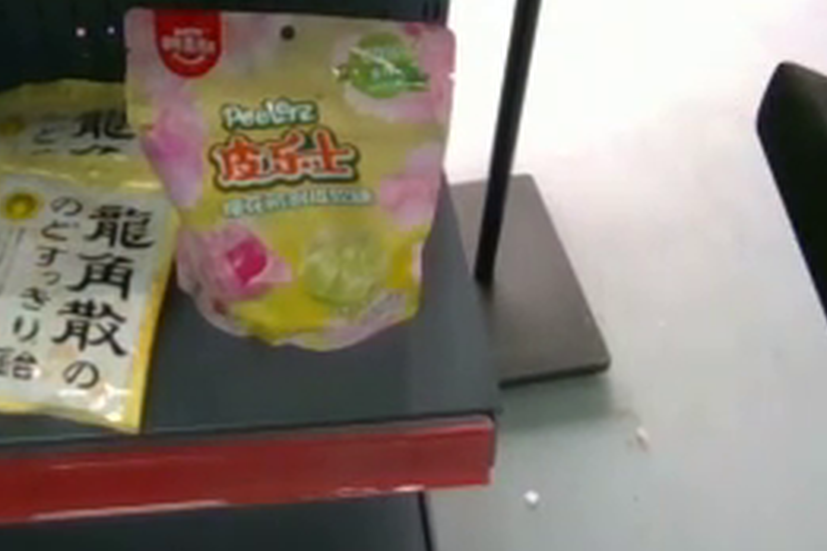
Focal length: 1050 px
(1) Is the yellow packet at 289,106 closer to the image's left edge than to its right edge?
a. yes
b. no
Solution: a. yes
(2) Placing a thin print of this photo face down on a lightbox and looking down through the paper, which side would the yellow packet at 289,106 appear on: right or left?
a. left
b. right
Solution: b. right
